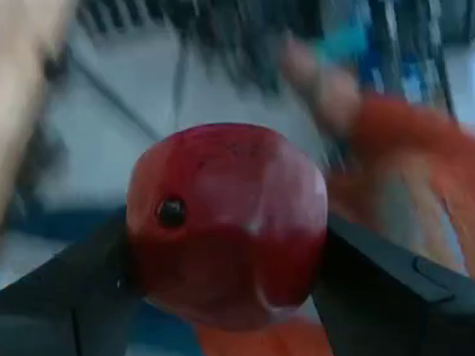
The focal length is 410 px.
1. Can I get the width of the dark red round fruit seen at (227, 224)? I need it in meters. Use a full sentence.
The physical width of the dark red round fruit seen at (227, 224) comes out to 0.041 m.
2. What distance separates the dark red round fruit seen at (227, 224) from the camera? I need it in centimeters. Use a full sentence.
The distance between the lens and the dark red round fruit seen at (227, 224) is 7.5 cm.
